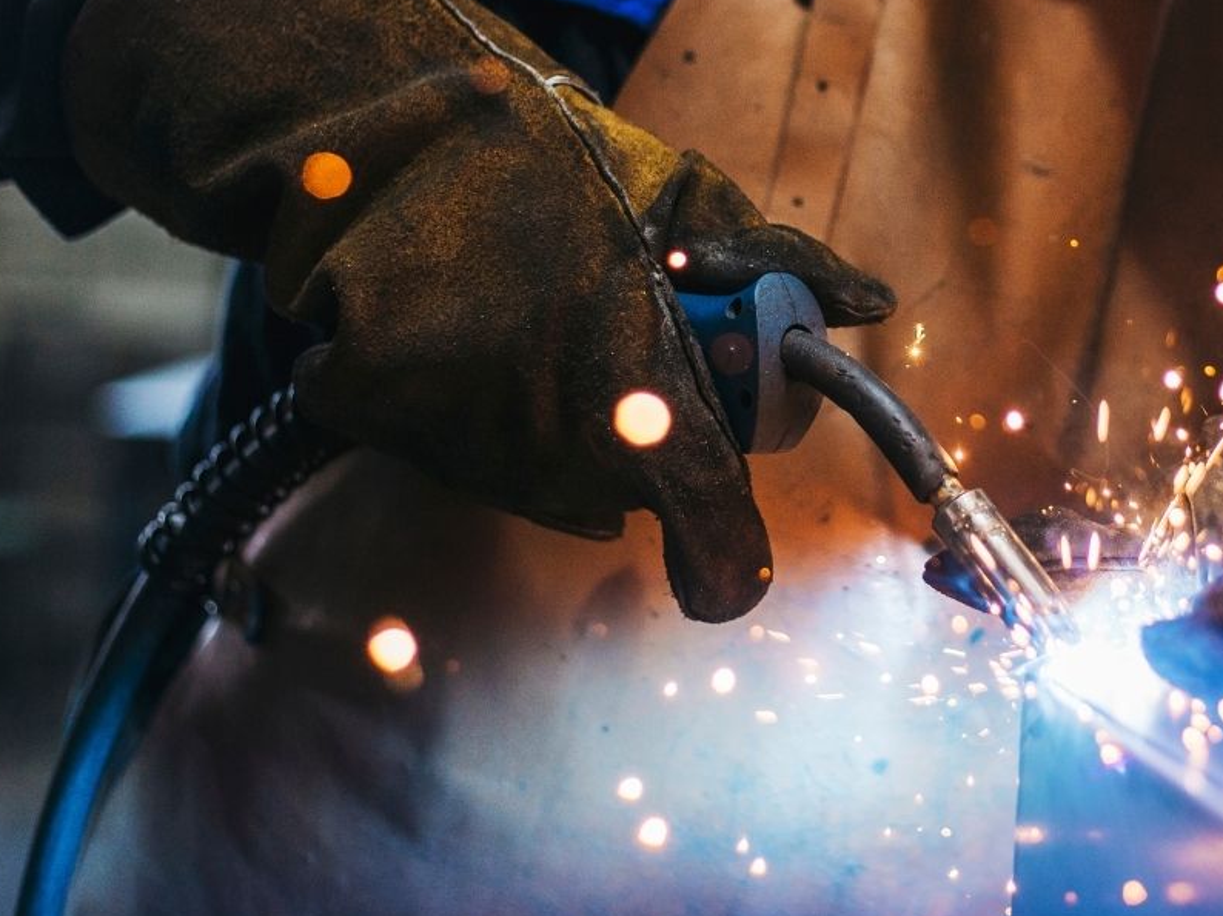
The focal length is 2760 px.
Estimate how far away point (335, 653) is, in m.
1.001
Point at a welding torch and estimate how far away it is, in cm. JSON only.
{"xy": [787, 399], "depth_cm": 87.0}
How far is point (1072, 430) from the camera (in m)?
1.063
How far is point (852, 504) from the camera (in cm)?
99.6
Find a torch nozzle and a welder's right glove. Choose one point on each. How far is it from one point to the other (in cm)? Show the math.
Torch nozzle: pixel (938, 490), depth ≈ 85.9 cm
Welder's right glove: pixel (432, 211), depth ≈ 87.7 cm
Difference in the image plane ≈ 18.2 cm
Depth difference = 87.7 − 85.9 = 1.8 cm
Total distance = √(difference in the image plane² + depth difference²) = √(18.2² + 1.8²) = 18.3 cm
